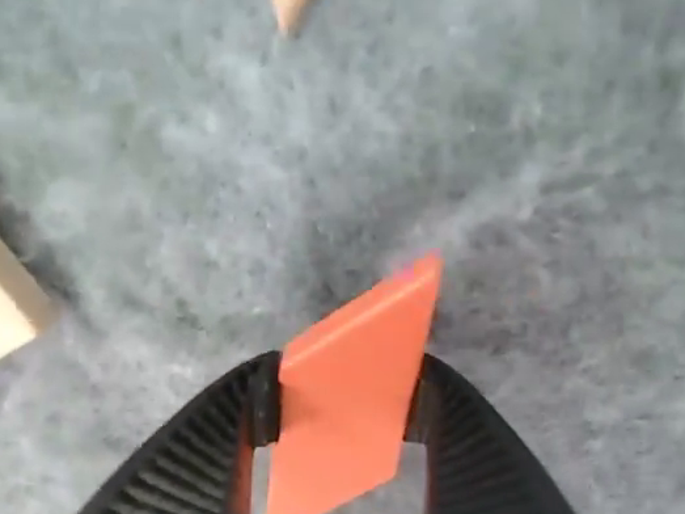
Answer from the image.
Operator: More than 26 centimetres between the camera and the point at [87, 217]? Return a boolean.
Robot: false
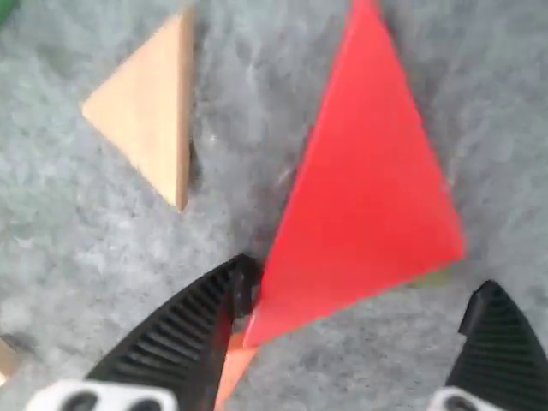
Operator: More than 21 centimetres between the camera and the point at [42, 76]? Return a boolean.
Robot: false
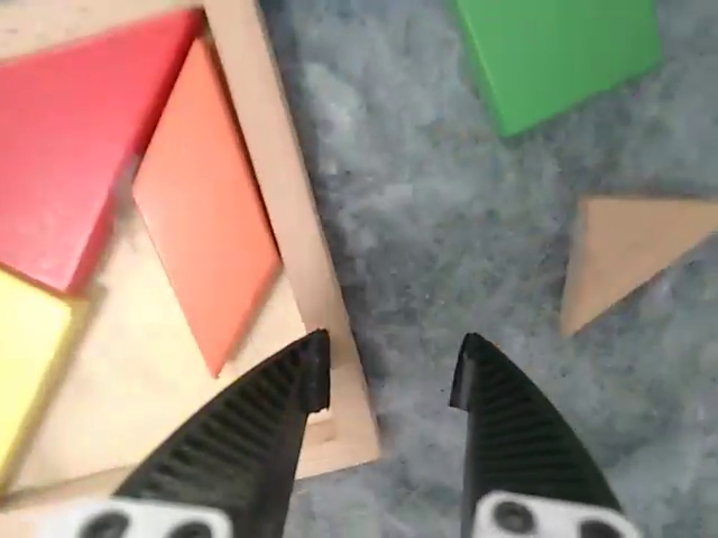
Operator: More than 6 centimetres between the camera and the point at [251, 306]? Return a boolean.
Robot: true
